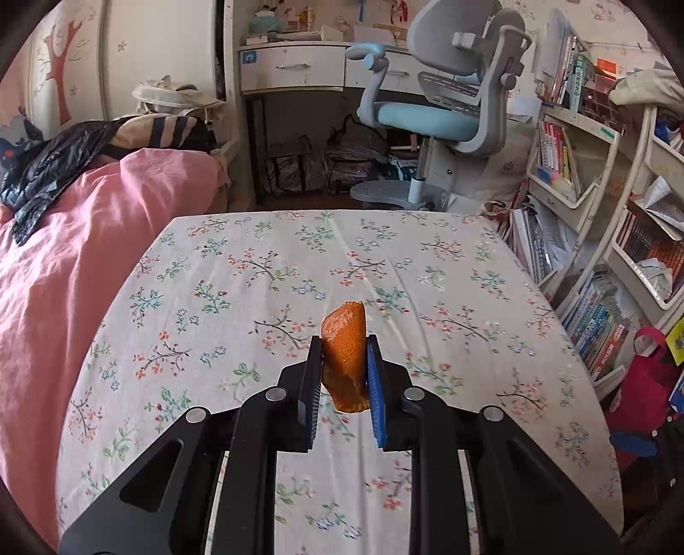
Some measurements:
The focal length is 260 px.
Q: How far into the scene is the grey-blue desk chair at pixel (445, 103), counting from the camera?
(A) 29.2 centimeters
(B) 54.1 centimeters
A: B
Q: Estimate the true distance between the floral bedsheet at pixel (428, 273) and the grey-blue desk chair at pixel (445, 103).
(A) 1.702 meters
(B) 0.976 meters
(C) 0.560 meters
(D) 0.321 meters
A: C
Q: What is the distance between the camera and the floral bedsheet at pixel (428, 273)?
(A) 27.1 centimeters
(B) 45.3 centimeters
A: A
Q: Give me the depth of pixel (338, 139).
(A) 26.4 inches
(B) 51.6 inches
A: B
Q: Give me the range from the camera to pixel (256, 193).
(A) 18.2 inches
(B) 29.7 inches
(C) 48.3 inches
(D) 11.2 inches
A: C
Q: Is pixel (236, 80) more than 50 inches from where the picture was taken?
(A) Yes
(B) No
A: B
